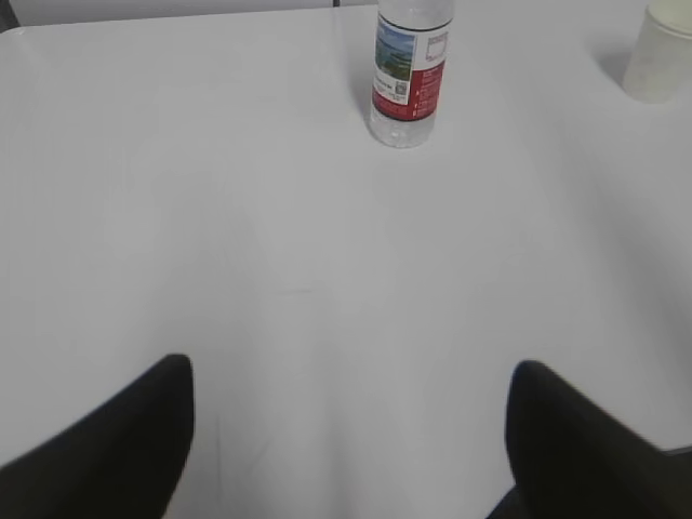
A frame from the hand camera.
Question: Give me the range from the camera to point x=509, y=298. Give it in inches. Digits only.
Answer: 15.3

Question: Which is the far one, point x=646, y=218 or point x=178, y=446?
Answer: point x=646, y=218

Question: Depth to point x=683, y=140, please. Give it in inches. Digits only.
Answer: 19.8

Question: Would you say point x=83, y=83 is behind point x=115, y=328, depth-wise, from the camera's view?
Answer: yes

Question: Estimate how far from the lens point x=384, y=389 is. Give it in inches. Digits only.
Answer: 13.6

